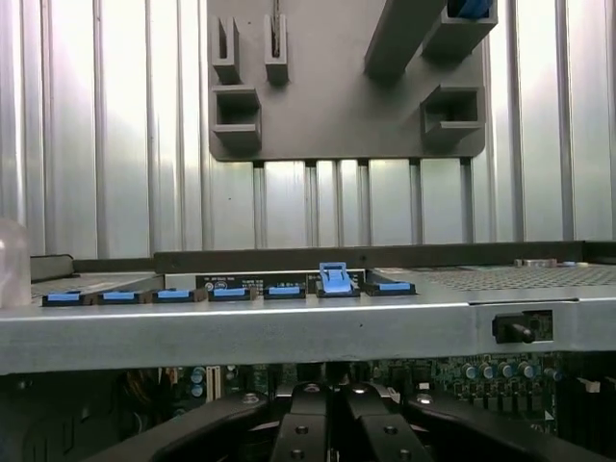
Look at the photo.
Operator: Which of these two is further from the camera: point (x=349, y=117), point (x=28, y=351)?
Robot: Point (x=349, y=117).
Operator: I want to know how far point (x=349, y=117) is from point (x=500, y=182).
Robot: 0.127 metres.
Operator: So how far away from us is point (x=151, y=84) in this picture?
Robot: 0.290 metres.
